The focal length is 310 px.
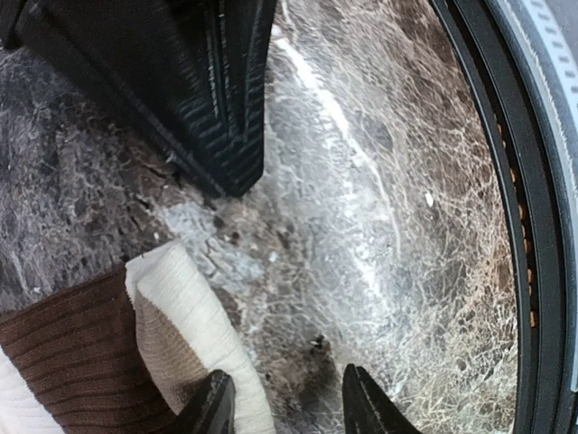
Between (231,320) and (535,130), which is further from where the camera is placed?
(535,130)

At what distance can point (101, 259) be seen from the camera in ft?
0.313

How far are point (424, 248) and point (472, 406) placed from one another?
0.290 ft

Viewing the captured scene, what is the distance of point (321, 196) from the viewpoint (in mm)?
106

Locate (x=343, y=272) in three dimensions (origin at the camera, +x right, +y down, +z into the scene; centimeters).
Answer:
(2.2, 1.9, 10.6)

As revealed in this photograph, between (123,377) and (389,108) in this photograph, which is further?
(389,108)

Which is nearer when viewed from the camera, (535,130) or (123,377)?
(123,377)

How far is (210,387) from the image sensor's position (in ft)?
0.259

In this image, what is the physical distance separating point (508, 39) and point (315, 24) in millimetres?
117

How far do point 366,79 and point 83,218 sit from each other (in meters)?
0.118

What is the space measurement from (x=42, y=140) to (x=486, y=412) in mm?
237

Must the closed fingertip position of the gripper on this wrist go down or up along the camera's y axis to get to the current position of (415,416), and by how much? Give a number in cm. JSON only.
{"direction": "down", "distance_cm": 3.2}

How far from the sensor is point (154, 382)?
86 mm

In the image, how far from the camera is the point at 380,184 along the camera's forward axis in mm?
108

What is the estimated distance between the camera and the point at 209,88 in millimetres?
86

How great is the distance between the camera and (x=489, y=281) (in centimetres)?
11.3

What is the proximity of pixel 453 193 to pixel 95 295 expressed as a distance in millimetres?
140

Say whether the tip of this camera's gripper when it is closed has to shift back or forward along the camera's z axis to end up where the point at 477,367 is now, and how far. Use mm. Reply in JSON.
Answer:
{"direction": "forward", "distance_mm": 19}

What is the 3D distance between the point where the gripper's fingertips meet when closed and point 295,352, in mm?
13

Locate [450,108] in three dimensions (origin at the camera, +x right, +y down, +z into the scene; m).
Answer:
(0.072, -0.047, 0.114)

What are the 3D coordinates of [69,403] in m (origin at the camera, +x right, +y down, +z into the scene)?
(-0.083, 0.072, 0.086)

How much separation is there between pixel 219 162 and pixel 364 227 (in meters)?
0.056

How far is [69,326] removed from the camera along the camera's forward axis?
8.9cm

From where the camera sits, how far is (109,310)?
0.296 feet

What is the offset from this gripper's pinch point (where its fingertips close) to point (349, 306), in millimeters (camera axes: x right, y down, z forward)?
(22, -23, 13)
